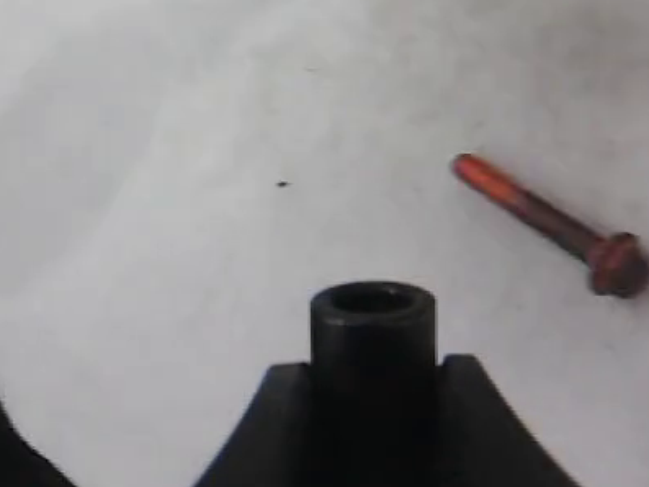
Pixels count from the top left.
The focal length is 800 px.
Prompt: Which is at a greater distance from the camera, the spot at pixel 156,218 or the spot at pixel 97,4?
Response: the spot at pixel 97,4

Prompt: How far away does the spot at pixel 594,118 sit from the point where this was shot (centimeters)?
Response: about 26.1 centimetres

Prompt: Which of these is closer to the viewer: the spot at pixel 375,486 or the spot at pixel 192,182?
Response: the spot at pixel 375,486

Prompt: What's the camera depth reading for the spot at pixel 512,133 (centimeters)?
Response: about 27.8 centimetres

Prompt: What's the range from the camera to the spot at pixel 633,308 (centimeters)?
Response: about 24.2 centimetres

